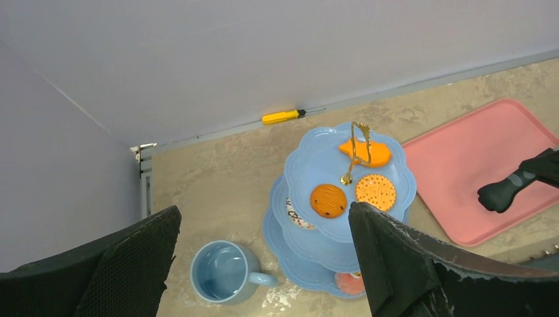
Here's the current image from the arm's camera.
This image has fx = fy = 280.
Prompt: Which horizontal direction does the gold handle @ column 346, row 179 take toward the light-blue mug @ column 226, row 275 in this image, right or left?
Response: left

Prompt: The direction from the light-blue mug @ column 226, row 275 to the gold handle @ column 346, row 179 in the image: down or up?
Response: up

